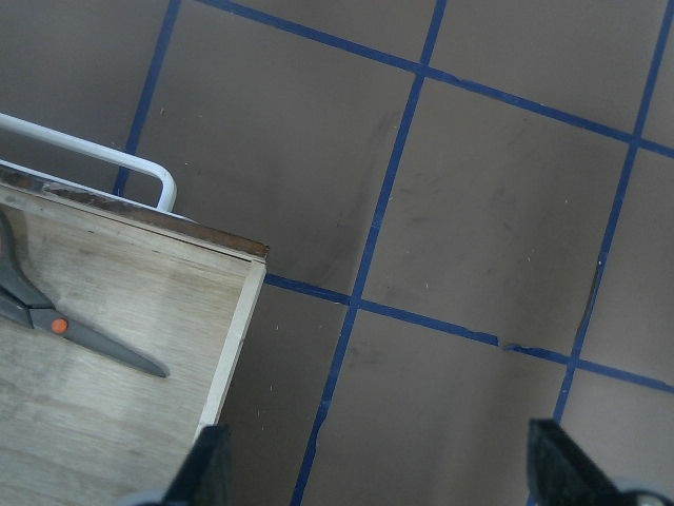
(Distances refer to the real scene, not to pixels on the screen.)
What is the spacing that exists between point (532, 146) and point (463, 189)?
3.29 inches

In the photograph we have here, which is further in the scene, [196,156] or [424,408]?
[424,408]

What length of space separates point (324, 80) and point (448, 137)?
13.3 centimetres

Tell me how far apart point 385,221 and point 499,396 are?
214 millimetres

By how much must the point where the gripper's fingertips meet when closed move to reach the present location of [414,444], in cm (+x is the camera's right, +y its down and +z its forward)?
(6.4, 13.3, 33.2)

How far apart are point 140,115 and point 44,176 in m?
0.16

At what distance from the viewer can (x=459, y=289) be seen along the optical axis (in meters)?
0.49

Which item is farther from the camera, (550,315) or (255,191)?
(550,315)

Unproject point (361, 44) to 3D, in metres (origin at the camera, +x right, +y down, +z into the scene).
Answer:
(0.023, -0.203, 0.473)

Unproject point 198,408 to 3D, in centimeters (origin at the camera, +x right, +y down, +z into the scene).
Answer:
(-10.1, 11.1, 35.2)

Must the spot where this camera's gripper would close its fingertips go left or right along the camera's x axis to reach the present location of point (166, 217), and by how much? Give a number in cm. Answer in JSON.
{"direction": "left", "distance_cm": 11.8}

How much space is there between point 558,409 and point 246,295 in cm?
36.8

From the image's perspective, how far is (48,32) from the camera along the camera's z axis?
446mm

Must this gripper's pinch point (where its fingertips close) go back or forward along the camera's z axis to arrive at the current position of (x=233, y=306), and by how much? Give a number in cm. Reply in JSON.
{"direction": "forward", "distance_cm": 20.2}

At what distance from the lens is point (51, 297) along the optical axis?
1.139 ft

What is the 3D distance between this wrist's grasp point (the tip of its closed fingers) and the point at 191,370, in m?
0.23

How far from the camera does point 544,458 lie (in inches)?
5.23

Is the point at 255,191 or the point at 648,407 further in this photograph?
the point at 648,407

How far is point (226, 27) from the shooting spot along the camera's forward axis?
0.46 m

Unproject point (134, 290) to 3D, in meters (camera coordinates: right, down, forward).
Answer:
(-0.148, 0.026, 0.355)

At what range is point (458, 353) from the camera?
494mm

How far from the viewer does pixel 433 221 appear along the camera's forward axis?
48.6 centimetres

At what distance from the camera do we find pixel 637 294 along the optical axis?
1.672ft

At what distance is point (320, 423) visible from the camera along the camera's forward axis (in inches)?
19.00

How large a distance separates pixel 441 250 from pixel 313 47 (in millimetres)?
233
